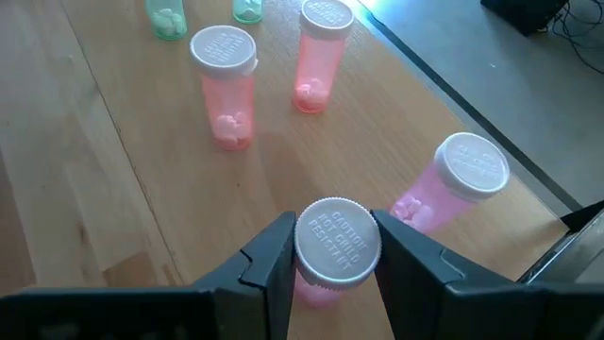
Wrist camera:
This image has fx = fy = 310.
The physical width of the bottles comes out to 2.4 centimetres.
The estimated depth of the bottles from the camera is 12.8 centimetres.
